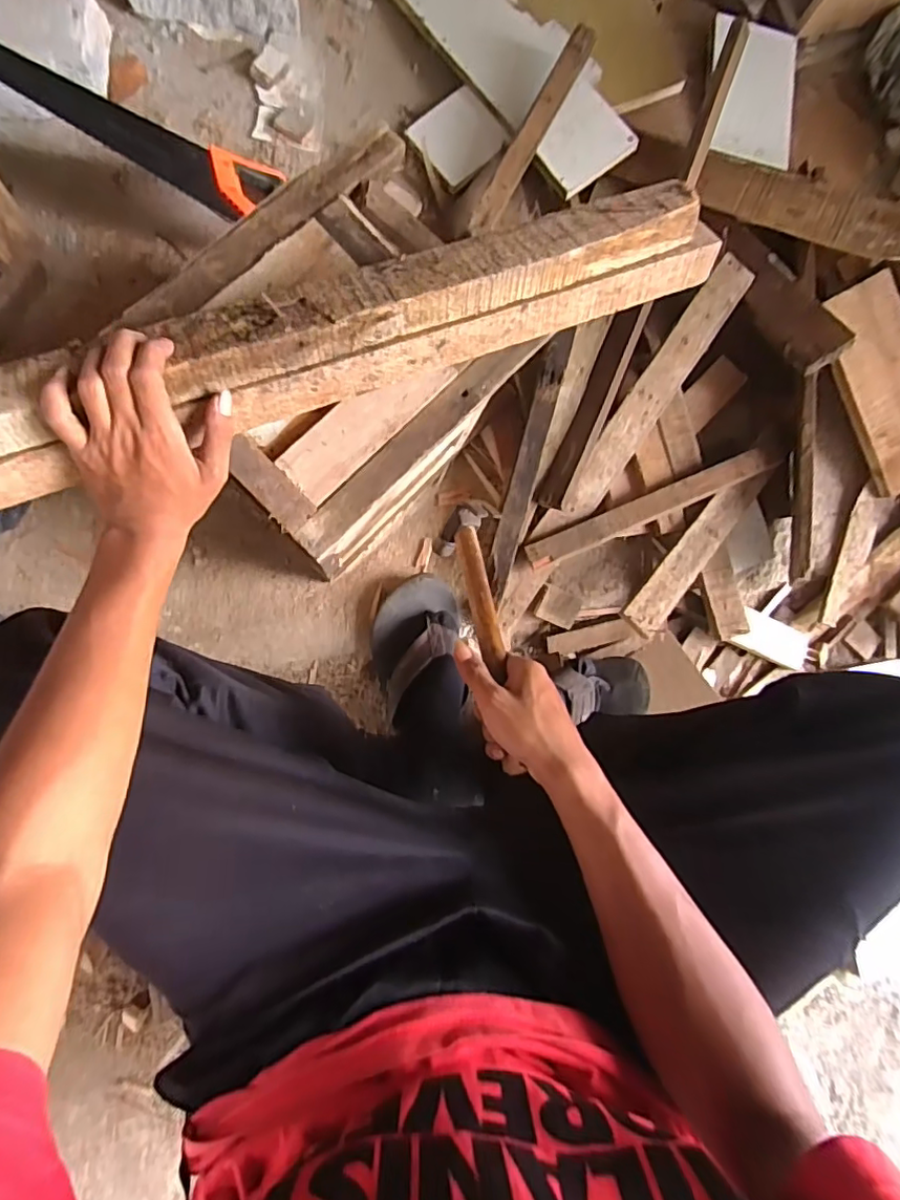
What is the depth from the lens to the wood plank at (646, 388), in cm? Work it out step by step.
Opposite edges: (741, 264), (568, 517)
True size across the view ≈ 39.5 cm
Apparent size = √((741 - 568)² + (517 - 264)²) = 306 px
Focal length ≈ 590 px
Distance = focal length · true size / apparent size = 590 · 39.5 / 306 = 76.2 cm
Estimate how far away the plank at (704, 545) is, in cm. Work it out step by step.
Opposite edges: (761, 474), (640, 634)
True size across the view ≈ 25.6 cm
Apparent size = √((761 - 640)² + (634 - 474)²) = 201 px
Distance = focal length · true size / apparent size = 590 · 25.6 / 201 = 75.1 cm
